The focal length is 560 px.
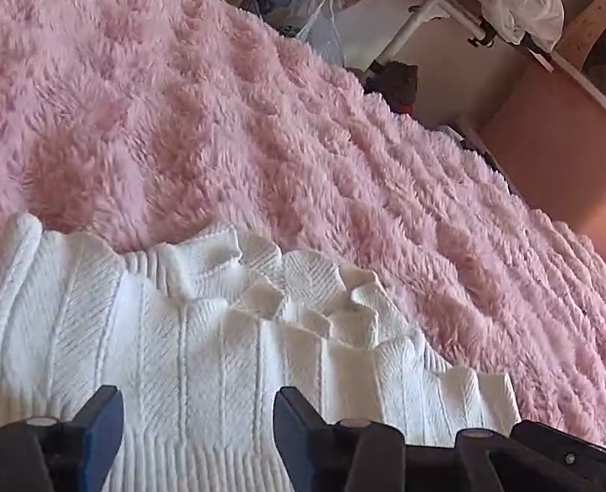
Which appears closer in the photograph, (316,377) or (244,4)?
(316,377)

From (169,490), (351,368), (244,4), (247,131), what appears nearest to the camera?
(169,490)

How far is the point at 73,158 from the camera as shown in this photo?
9.83 inches

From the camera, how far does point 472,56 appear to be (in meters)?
1.540

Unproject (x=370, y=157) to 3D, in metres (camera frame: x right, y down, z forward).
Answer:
(0.067, -0.085, 0.538)

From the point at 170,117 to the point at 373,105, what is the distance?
0.414 meters

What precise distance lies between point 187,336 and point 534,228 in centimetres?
71.7

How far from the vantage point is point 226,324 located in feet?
0.798

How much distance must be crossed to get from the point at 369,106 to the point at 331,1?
2.515 ft

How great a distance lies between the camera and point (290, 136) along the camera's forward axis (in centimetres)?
41.6

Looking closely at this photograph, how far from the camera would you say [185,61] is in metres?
0.430

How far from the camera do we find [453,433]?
0.963 ft

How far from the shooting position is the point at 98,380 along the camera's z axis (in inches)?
7.12

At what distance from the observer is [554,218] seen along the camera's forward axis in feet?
4.390

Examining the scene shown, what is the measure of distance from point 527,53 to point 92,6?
50.79 inches

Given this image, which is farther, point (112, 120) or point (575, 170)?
point (575, 170)

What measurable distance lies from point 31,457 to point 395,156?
564mm

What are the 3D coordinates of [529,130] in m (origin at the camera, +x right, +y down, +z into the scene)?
(0.650, -0.322, 1.474)

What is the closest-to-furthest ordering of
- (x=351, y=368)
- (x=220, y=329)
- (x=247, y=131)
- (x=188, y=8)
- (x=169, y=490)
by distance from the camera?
(x=169, y=490) → (x=220, y=329) → (x=351, y=368) → (x=247, y=131) → (x=188, y=8)

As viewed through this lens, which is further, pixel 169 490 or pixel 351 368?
pixel 351 368

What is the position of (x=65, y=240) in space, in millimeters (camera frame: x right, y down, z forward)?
(-94, -3, 208)

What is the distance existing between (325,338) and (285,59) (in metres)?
0.428

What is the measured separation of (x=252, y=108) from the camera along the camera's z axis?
0.443 meters
